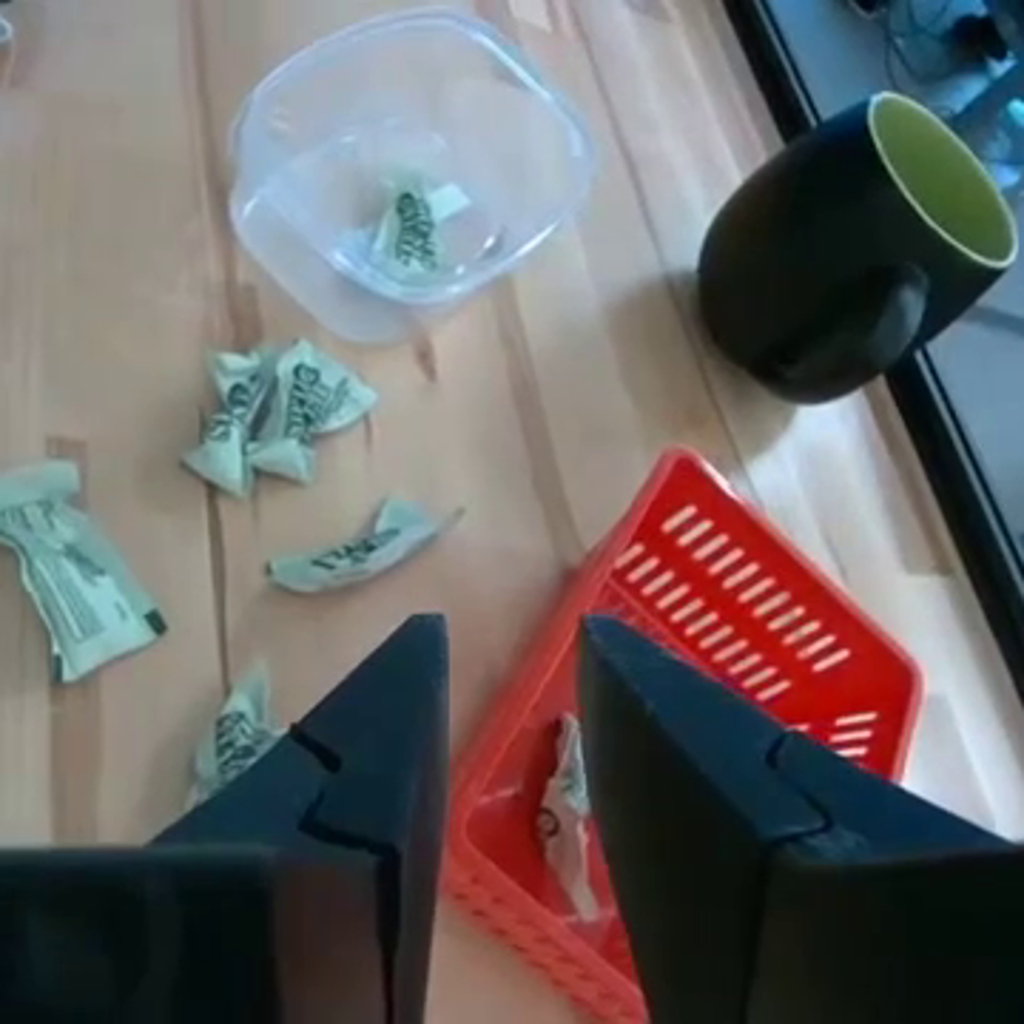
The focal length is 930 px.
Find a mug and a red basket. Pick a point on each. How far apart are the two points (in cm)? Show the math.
Mug: at (863, 237), depth ~ 34.8 cm
Red basket: at (698, 573), depth ~ 31.0 cm
Gap in the image plane ~ 14.3 cm
Depth gap = 34.8 - 31.0 = 3.8 cm
Straight-line distance = sqrt(gap in the image plane**2 + depth gap**2) = sqrt(14.3**2 + 3.8**2) = 14.8 cm
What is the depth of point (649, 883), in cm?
8.8
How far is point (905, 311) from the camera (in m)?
0.334
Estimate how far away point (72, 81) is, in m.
0.314
